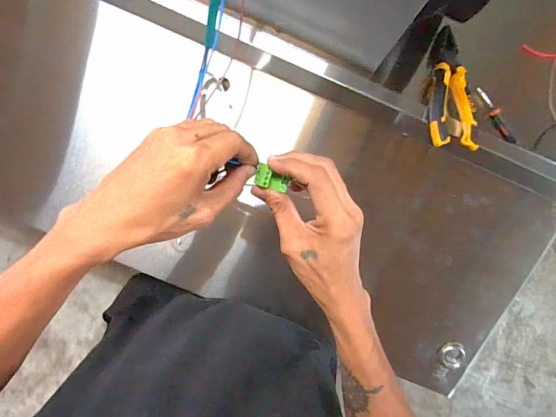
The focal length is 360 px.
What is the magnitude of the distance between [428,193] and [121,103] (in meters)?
1.302

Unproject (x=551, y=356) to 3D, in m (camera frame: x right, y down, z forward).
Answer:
(1.087, 0.586, 1.448)

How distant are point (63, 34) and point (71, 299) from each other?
1146 mm

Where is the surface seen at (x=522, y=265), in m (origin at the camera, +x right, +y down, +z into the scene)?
(0.344, 0.080, 0.512)

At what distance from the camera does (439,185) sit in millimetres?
528

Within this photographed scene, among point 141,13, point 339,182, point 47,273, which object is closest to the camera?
point 47,273

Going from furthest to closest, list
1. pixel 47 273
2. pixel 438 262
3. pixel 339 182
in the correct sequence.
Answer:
pixel 438 262
pixel 339 182
pixel 47 273

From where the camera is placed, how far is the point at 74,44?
5.403ft

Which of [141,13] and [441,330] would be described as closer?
[141,13]

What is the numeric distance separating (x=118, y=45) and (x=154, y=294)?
1.176m

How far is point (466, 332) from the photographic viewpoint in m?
0.546

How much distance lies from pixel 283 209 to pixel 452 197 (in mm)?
312

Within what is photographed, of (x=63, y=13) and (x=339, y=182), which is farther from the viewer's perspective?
(x=63, y=13)

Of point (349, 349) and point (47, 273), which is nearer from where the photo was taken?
point (47, 273)

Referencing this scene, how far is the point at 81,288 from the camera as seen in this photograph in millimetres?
1316

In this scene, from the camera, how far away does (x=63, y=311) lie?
4.243 feet

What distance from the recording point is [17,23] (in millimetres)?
1476

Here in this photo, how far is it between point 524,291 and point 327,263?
1516 mm

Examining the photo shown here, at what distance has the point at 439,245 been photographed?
0.539 m

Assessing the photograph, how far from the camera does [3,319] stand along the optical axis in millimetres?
255

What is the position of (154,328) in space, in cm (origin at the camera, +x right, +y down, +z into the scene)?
(-15.5, 15.0, 45.7)

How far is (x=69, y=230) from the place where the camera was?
257mm

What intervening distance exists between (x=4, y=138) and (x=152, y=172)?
1.783 m
